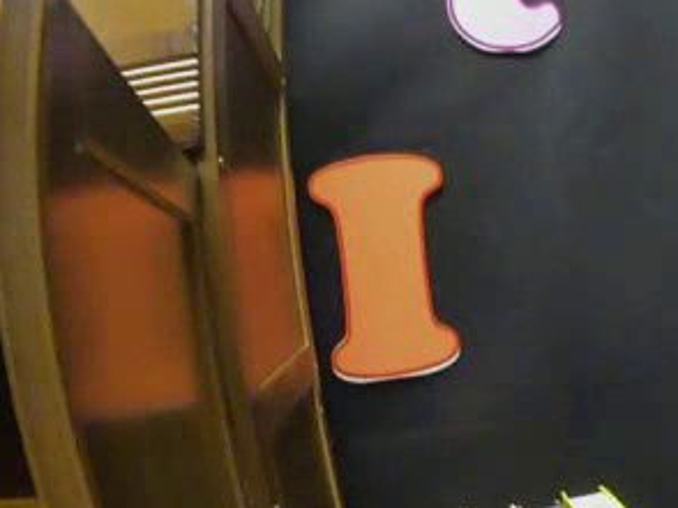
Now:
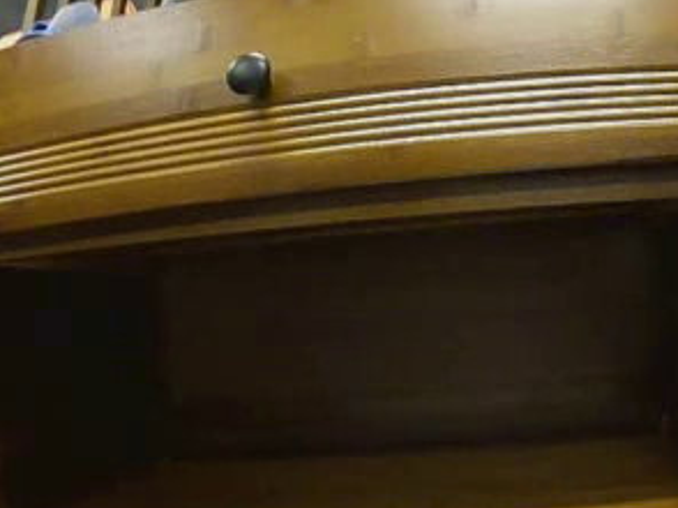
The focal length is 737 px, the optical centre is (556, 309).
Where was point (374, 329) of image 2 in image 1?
hidden
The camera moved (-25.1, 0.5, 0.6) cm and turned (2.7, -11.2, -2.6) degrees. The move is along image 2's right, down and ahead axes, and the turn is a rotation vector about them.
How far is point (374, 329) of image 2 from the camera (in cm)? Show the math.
In image 1: hidden, so can't triangulate
Depth by eye ≈ 80.2 cm
